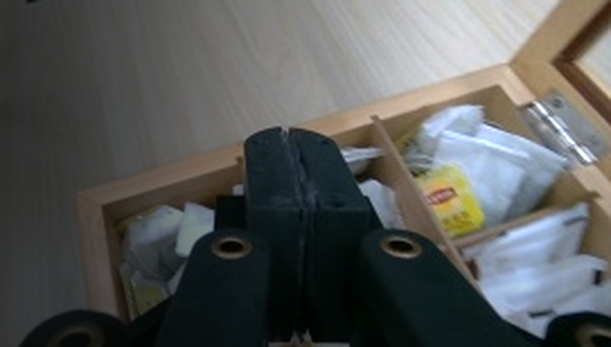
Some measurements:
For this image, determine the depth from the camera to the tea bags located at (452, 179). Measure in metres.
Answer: 0.239 m.
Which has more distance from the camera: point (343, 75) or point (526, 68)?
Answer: Point (343, 75).
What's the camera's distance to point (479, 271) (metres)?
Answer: 0.227 m.
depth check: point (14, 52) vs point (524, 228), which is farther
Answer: Point (14, 52).
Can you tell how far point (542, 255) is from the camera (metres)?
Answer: 0.230 m.
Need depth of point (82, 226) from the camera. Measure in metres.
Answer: 0.212 m.
